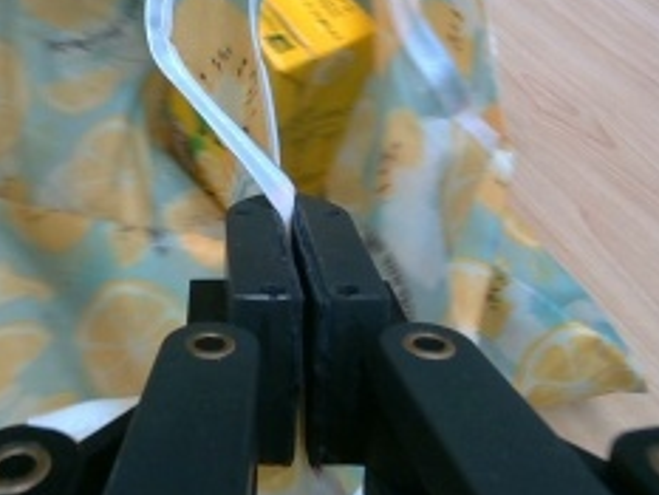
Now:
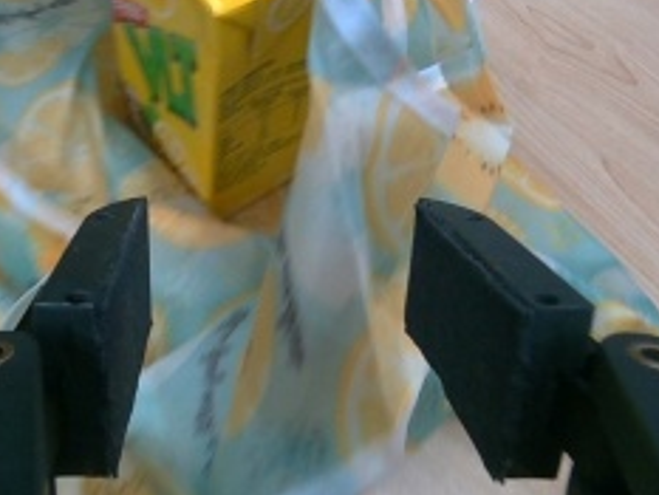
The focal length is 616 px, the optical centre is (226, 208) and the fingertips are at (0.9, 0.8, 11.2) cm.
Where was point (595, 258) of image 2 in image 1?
[568, 290]
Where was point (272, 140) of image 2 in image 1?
[302, 173]
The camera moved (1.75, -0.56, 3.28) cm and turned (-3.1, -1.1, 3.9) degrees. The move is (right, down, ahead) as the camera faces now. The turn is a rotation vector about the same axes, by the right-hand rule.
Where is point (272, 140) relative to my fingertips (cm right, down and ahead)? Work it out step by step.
In image 1: (302, 173)
Lens distortion: small
Corrected for the turn = (302, 173) rotated by (3.1, 1.1, -3.9) degrees = (311, 134)
Parallax in x = 311 - 272 = 39 px
Pixels from centre = 311 - 226 = 85 px
Depth = (focal length * move right - pixels from centre * move ahead) / parallax = (616 * 1.75 - 85 * 3.28) / 39 = (1078 - 278.8) / 39 = 799.2 / 39 = 20.5 cm
Right of the camera = (x - centre x) * depth / focal length = (272 - 226) * 20.5 / 616 = 1.5 cm
Down from the camera = (y - centre y) * depth / focal length = (140 - 208) * 20.5 / 616 = -2.3 cm
Offset = (right, down, depth) - fingertips = (1.5, -2.3, 20.5) - (0.9, 0.8, 11.2) = (0.6, -3.1, 9.3) cm
If I closed now, would that point be between the fingertips? no
